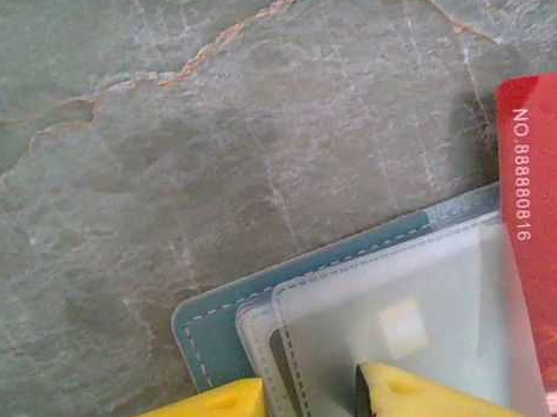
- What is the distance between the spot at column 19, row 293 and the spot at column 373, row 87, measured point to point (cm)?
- 8.1 cm.
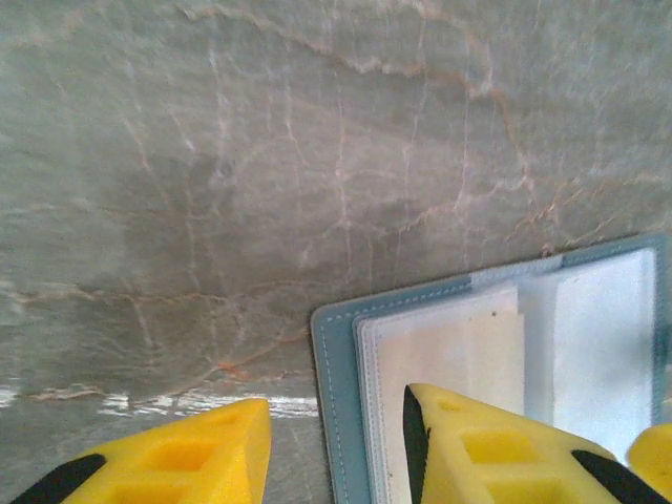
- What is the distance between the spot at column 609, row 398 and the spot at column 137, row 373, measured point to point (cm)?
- 19.2 cm.
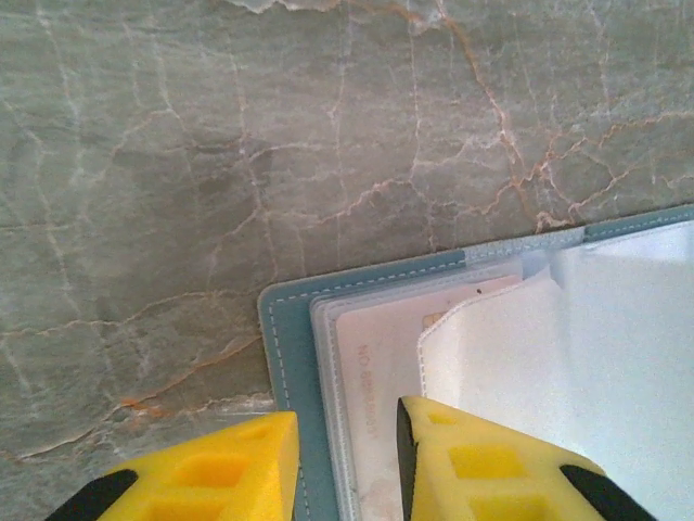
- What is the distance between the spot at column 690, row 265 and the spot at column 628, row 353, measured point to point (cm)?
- 4.0 cm.
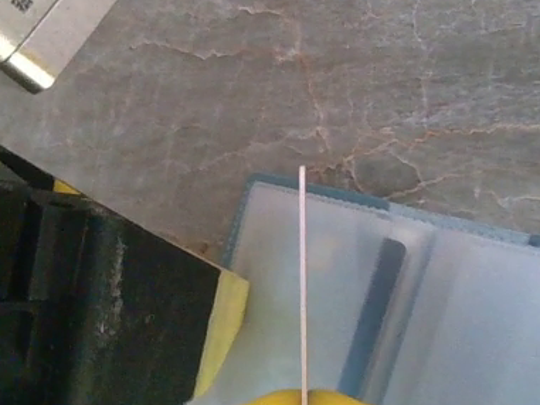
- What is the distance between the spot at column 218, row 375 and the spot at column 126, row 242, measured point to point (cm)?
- 8.1 cm.
